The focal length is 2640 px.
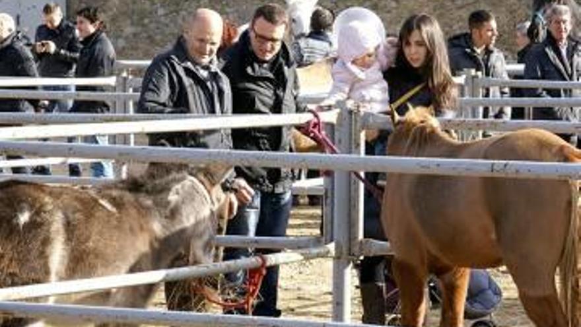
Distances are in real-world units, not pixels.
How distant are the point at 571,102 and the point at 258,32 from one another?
182 centimetres

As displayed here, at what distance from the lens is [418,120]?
11474 mm

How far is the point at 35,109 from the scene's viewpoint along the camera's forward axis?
855 inches

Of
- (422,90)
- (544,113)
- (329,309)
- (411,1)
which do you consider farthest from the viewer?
(411,1)

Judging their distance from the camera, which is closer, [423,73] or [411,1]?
[423,73]

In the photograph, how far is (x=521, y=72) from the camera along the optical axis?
21.8m

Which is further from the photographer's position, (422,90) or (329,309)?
(329,309)

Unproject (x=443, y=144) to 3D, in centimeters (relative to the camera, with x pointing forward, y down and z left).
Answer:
(1126, -8, -65)

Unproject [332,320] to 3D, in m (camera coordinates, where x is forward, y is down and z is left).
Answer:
(11.33, 0.67, -0.18)

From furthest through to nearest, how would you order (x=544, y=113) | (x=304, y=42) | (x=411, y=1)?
(x=411, y=1)
(x=304, y=42)
(x=544, y=113)

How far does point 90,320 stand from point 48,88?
16.9m

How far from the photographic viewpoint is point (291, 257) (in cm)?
1056

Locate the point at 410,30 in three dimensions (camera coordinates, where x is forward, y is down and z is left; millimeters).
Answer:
(12617, -637, -576)

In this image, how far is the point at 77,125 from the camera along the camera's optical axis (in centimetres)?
924

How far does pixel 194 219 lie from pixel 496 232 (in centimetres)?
122

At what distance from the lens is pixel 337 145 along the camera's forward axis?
452 inches

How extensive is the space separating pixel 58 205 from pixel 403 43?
3529 mm

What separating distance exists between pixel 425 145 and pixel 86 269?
2255mm

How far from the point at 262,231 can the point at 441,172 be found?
551 cm

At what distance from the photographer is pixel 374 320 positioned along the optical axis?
41.1ft

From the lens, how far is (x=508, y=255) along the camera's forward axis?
10.3 metres

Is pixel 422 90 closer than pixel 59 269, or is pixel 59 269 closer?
pixel 59 269

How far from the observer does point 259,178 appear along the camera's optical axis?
1292cm
